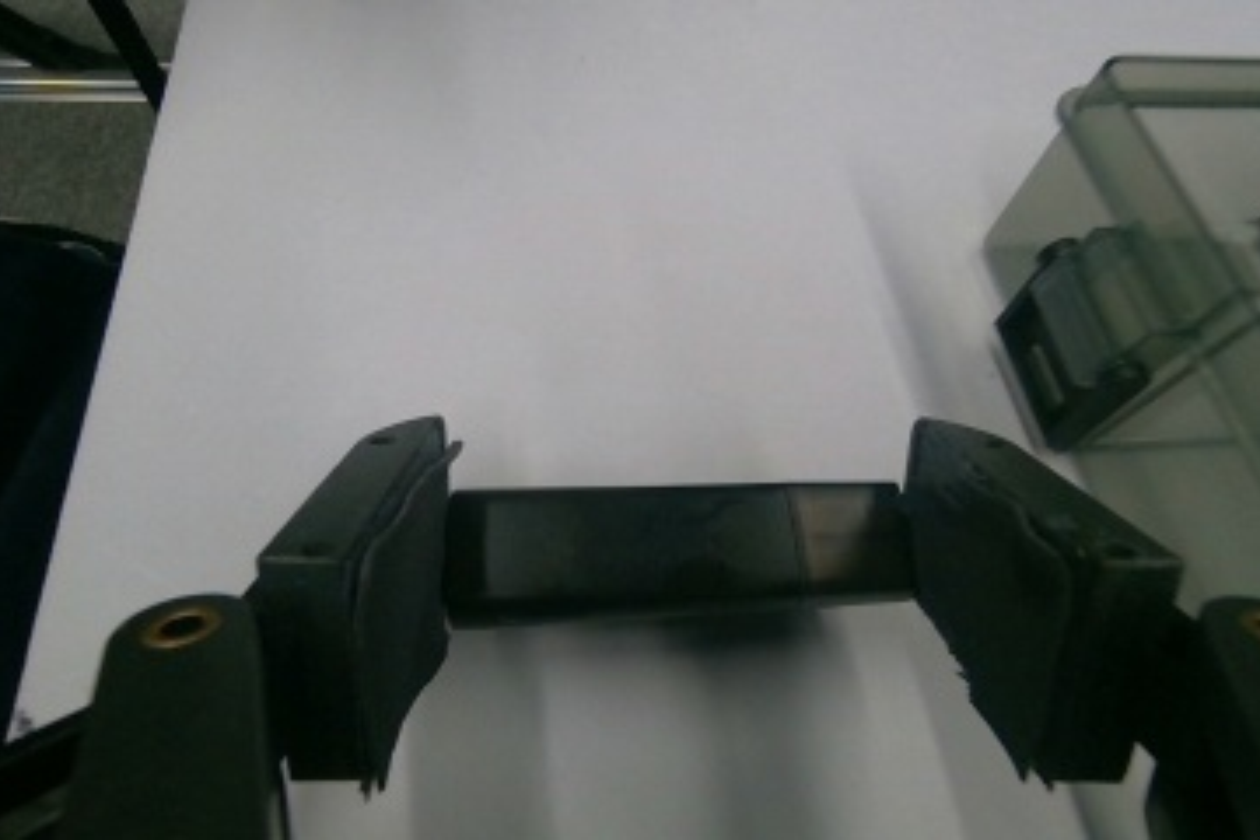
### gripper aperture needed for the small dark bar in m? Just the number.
0.014

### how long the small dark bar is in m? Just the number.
0.052

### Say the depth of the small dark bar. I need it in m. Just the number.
0.086

